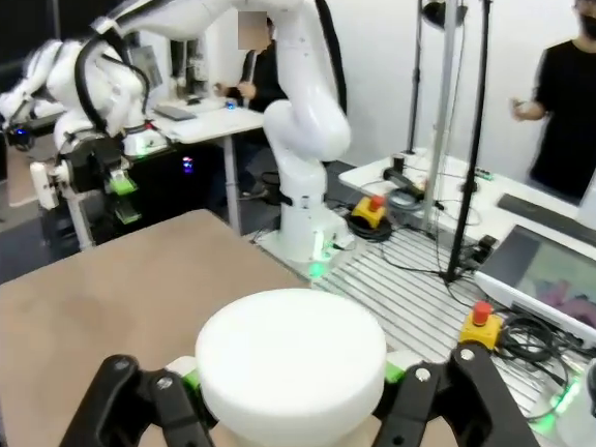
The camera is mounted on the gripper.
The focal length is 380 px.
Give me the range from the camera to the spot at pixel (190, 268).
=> 73cm
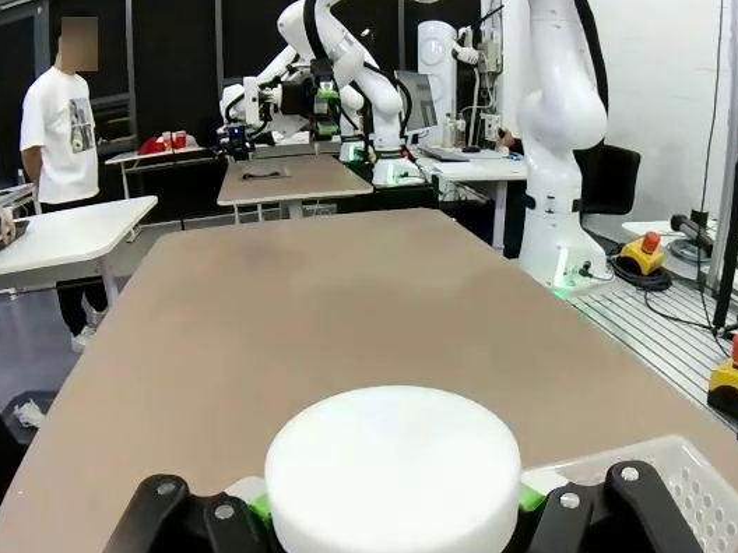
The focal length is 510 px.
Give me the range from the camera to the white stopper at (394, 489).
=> 10cm
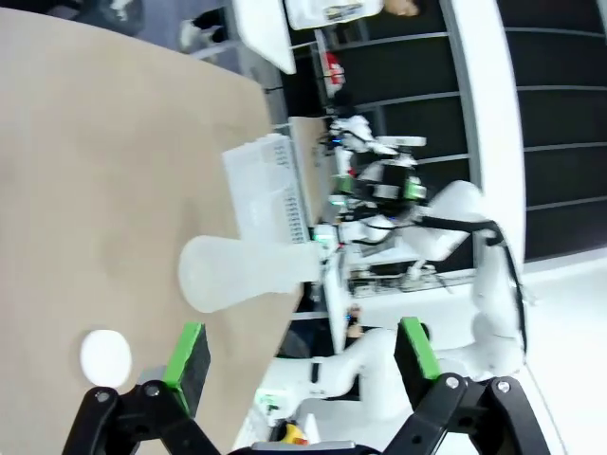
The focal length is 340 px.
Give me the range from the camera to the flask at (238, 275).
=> 41cm
